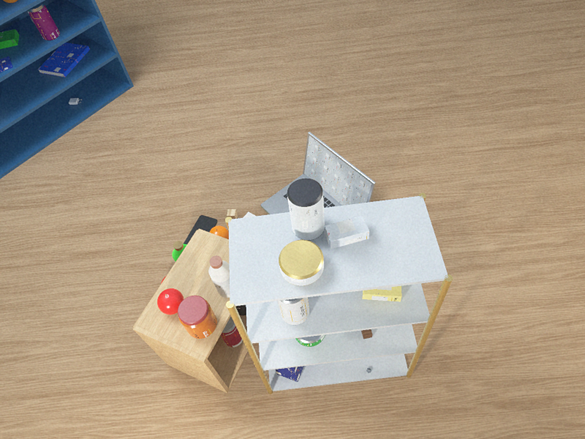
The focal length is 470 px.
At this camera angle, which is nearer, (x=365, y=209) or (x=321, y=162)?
(x=365, y=209)

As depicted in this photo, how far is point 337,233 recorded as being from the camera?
0.908 m

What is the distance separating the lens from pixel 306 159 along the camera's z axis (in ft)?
5.770

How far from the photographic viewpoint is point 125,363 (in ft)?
4.804

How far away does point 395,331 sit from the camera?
1232 mm

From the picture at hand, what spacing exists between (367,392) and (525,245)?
739 mm

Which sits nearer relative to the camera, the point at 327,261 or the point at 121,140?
the point at 327,261

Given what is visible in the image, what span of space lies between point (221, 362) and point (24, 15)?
5.524ft

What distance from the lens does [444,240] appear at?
5.308ft

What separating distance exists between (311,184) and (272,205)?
0.896 m

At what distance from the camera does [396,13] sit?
239.2 centimetres

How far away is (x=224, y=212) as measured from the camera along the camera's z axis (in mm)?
1765

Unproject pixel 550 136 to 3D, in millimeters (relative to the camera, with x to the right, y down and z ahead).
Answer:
(1016, -327, 1843)

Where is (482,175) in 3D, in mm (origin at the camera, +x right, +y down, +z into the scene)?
(715, -164, 1761)

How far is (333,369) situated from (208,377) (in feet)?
1.201

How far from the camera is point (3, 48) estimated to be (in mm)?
1866

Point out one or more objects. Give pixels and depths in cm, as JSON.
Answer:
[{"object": "box", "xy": [346, 232], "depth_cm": 90.7}, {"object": "bottle", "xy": [220, 275], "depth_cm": 114.6}, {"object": "can", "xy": [301, 263], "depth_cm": 86.9}]

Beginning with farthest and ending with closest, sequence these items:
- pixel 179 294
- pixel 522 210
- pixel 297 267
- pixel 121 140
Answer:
pixel 121 140 → pixel 522 210 → pixel 179 294 → pixel 297 267
